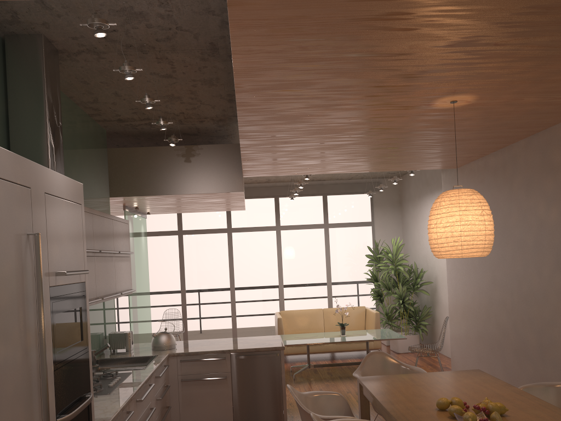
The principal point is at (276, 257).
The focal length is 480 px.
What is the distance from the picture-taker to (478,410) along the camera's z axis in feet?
9.46

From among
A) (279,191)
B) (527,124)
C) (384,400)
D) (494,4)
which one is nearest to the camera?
(494,4)

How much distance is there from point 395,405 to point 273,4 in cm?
248

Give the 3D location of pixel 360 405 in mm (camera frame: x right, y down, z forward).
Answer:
(673, 1194, 3891)

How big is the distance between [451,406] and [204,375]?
2.76 metres

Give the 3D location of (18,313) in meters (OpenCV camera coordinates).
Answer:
(-0.99, 0.21, 1.85)

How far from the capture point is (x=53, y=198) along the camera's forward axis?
2237 millimetres

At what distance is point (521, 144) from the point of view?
14.6 feet

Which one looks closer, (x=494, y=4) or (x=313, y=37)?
(x=494, y=4)

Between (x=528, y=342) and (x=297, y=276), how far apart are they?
6.00 m

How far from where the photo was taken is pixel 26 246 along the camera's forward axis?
6.36 feet

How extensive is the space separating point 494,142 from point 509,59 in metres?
2.14

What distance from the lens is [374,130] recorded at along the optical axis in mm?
3838

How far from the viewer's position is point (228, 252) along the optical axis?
33.1 ft

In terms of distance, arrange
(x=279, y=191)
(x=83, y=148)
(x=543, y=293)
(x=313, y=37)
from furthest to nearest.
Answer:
1. (x=279, y=191)
2. (x=83, y=148)
3. (x=543, y=293)
4. (x=313, y=37)

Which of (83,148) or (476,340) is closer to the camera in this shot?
(83,148)

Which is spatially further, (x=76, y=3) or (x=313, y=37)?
(x=76, y=3)

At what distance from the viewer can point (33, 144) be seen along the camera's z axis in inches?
127

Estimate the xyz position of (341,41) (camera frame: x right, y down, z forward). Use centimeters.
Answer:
(29, -99, 222)

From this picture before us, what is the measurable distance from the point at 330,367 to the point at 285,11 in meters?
6.63

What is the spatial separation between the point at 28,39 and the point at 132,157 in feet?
7.99

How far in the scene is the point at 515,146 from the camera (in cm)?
456

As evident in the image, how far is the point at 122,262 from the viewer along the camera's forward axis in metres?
4.62
